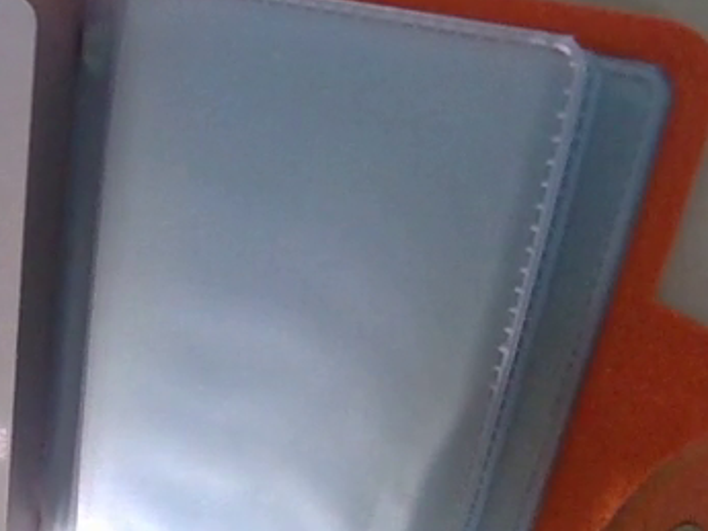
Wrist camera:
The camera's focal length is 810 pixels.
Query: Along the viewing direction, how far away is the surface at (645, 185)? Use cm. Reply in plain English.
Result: The distance from the camera to the surface at (645, 185) comes out to 9.5 cm.
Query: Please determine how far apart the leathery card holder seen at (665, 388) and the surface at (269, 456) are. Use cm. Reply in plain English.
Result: Measured point to point, the leathery card holder seen at (665, 388) and the surface at (269, 456) are 4.8 cm apart.
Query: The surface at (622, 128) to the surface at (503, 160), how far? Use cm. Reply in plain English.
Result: The Euclidean distance from the surface at (622, 128) to the surface at (503, 160) measures 1.4 cm.
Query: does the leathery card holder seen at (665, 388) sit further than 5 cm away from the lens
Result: yes
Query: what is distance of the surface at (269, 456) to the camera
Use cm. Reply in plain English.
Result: From the viewpoint of this photo, the surface at (269, 456) is 10.2 cm away.
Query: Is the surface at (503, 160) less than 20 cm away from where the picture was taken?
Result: yes
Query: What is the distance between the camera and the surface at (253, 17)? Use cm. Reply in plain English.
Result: From where the picture was taken, the surface at (253, 17) is about 9.3 cm away.
